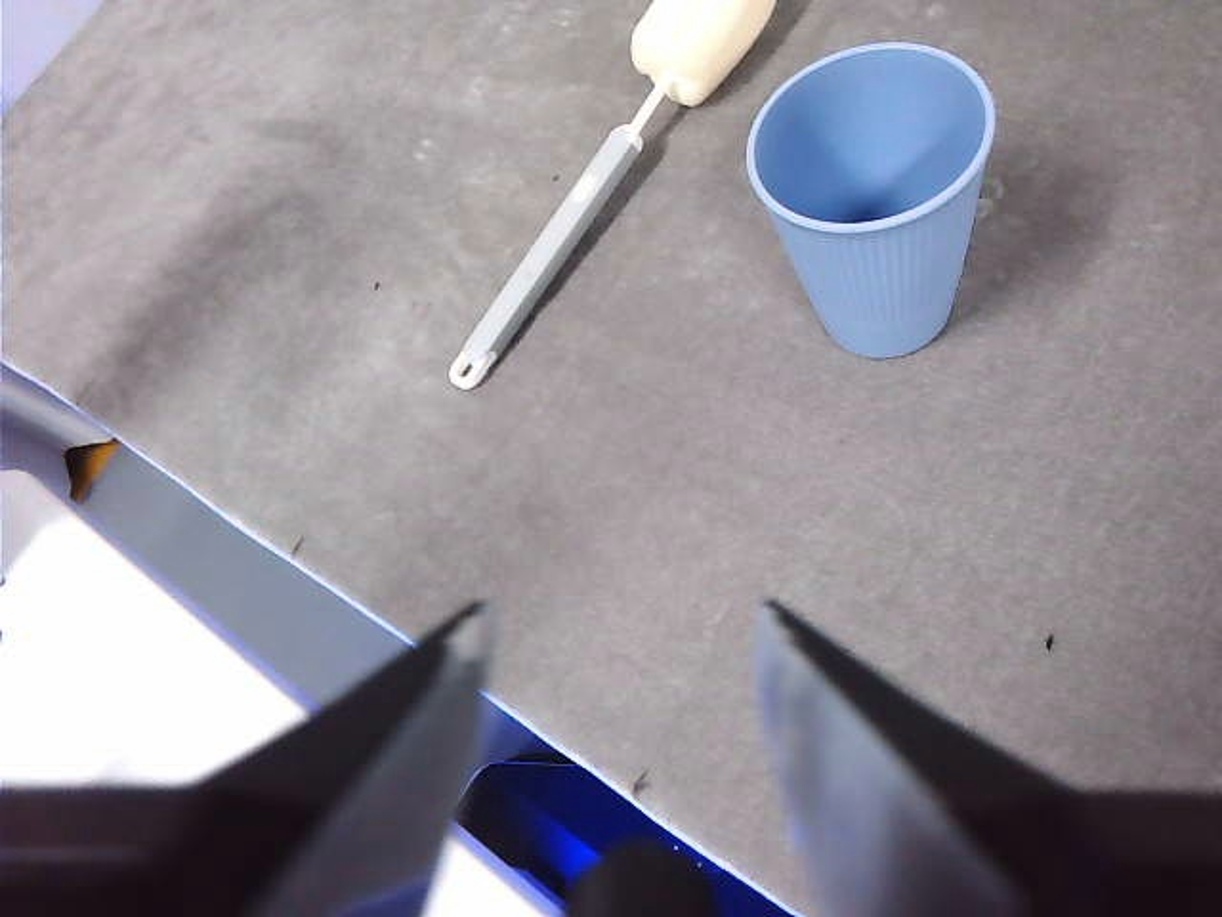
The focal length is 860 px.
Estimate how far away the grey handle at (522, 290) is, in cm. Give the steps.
Physical size ≈ 16.3 cm
Edges: (458, 384), (632, 130)
Size in pixels = √((632 - 458)² + (384 - 130)²) = 308 px
Depth = focal length × physical size / size in pixels = 860 × 16.3 / 308 = 45.5 cm
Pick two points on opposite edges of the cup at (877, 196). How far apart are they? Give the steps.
Physical size ≈ 8.0 cm
Edges: (746, 166), (973, 219)
Size in pixels = √((973 - 746)² + (219 - 166)²) = 233 px
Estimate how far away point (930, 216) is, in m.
0.277
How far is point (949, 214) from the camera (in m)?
0.283
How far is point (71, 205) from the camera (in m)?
0.648
